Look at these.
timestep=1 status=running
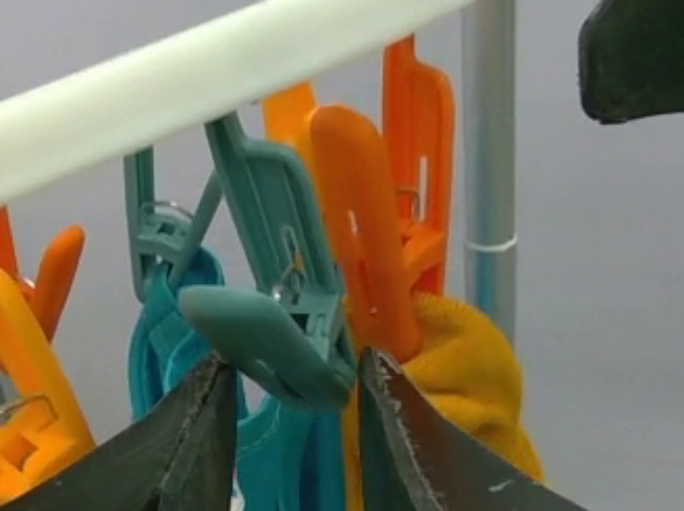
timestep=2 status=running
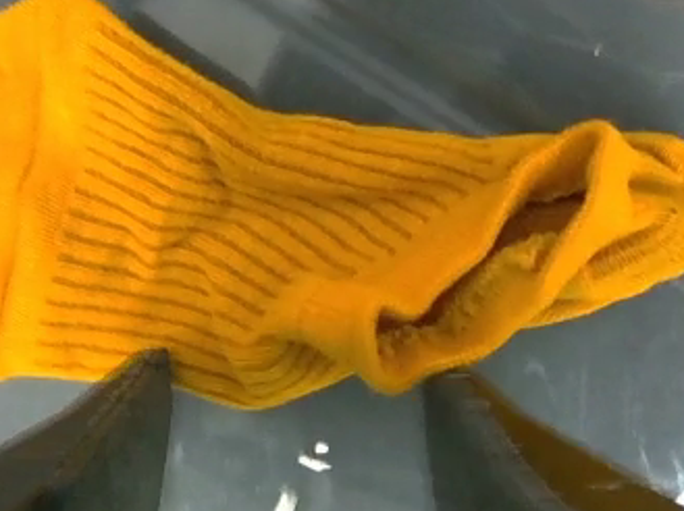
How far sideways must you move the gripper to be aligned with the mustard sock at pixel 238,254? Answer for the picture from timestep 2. Left by 1.0 centimeters
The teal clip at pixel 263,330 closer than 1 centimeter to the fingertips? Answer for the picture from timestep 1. No
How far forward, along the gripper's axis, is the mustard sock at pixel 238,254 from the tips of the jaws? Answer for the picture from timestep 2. 0.9 centimeters
